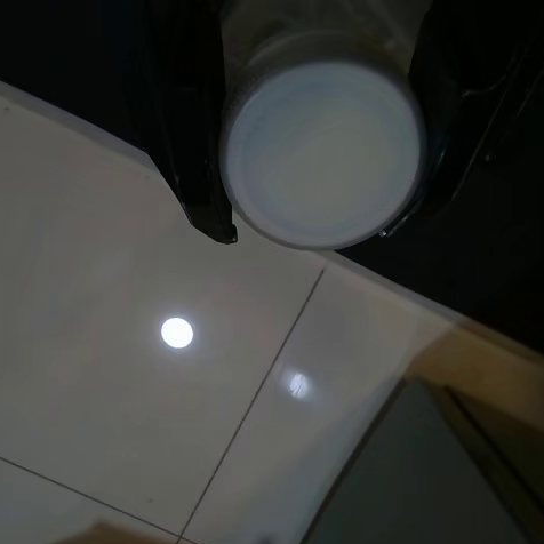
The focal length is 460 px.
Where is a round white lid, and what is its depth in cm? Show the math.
Pixel: (322, 142)
Endpoints: (223, 149), (421, 159)
Size in the image = sqrt((421 - 223)^2 + (159 - 149)^2) = 198 px
Physical size ≈ 3.2 cm
Distance from the camera = focal length * physical size / size in the image = 460 * 3.2 / 198 = 7.4 cm
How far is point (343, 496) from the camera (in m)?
0.772
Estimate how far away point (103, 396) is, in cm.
81.0
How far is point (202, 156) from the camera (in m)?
0.073
